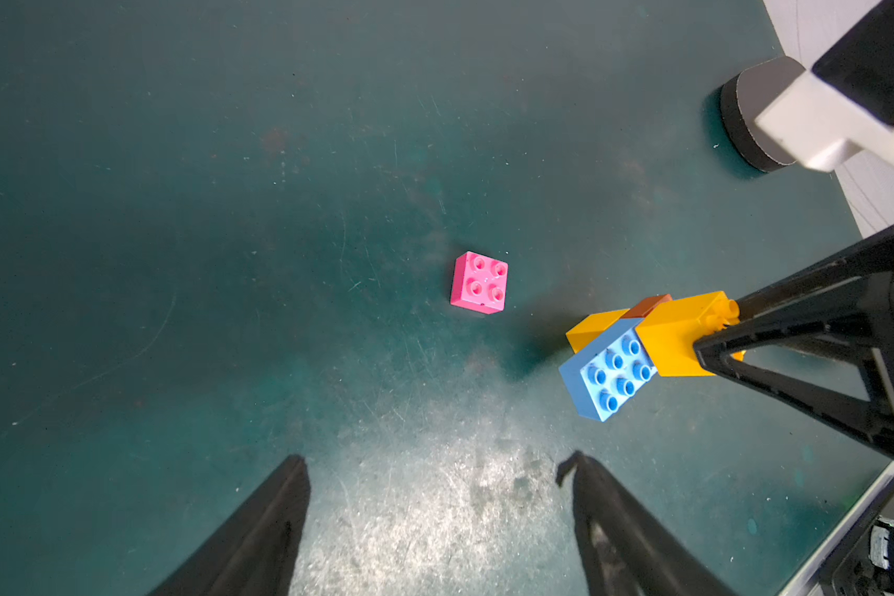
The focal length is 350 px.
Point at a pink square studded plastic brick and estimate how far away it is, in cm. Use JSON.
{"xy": [477, 289], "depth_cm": 22.8}
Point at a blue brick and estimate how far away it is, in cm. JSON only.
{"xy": [603, 372], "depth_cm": 20.0}
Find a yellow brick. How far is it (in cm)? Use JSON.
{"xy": [680, 322], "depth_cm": 19.1}
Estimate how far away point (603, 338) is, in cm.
21.3
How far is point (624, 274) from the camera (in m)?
0.303
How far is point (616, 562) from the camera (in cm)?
7.8
